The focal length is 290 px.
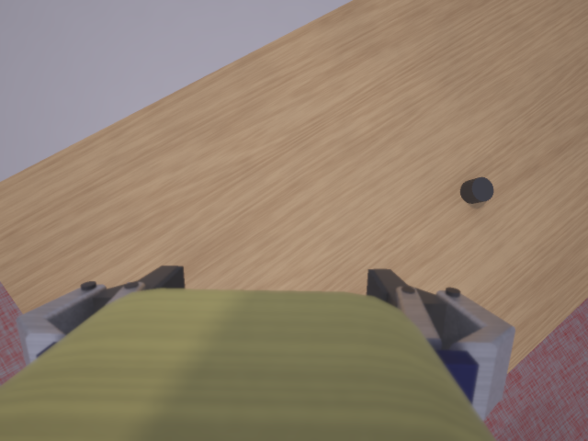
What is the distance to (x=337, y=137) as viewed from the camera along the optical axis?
0.753 feet

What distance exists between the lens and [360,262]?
224mm

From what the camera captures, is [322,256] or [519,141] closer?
[322,256]

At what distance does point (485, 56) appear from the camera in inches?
10.25

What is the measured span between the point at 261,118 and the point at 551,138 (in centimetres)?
26.7

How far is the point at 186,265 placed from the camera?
0.663ft

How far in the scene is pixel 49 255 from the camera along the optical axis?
0.617ft

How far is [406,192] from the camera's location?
0.23 m

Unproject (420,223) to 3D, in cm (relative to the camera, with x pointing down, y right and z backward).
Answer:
(0.3, 10.4, -23.5)

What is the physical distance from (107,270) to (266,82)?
0.18 meters

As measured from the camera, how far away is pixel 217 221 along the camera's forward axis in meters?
0.21

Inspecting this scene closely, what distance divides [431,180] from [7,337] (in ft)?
1.05

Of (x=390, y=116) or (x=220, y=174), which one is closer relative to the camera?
(x=220, y=174)

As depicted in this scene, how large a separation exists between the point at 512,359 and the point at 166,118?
1.102ft

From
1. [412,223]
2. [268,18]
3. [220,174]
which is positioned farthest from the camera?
[268,18]

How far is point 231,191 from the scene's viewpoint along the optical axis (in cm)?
21.2

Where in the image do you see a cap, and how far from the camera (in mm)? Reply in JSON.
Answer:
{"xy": [477, 190], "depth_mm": 232}

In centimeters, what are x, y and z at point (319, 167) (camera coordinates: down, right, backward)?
(-4.1, 2.0, -22.5)
